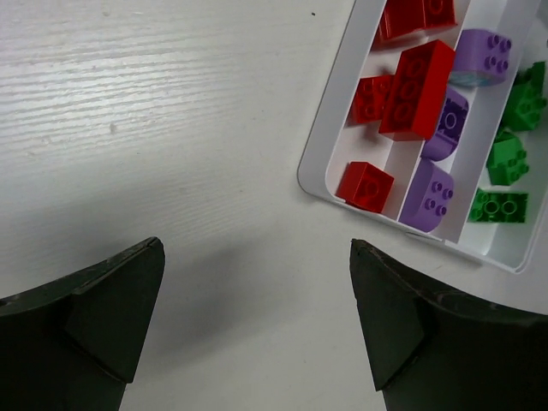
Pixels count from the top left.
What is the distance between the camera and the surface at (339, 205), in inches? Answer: 10.9
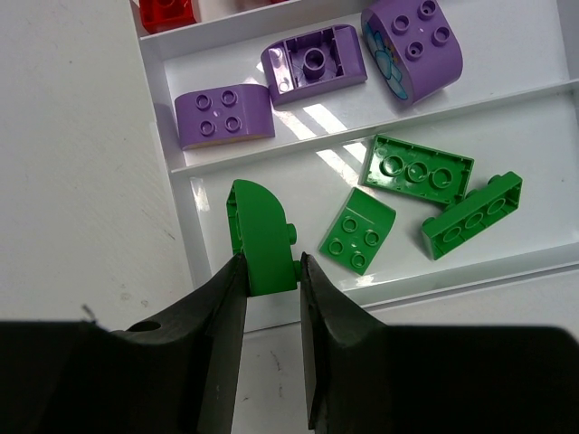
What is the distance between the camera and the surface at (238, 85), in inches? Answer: 8.6
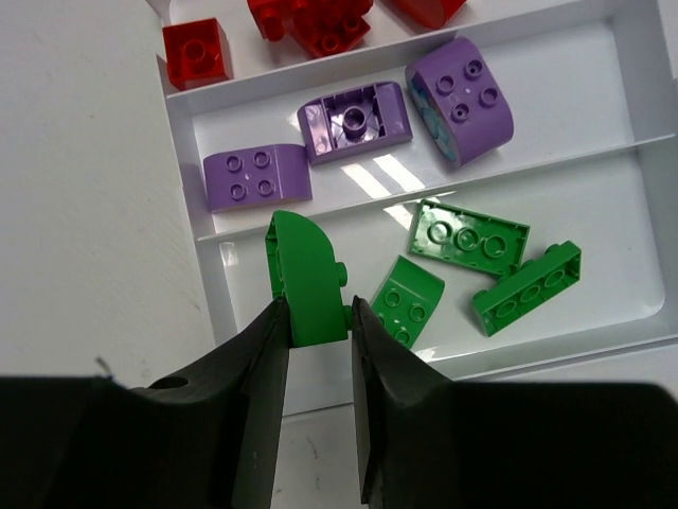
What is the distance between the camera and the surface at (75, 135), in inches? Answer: 10.4
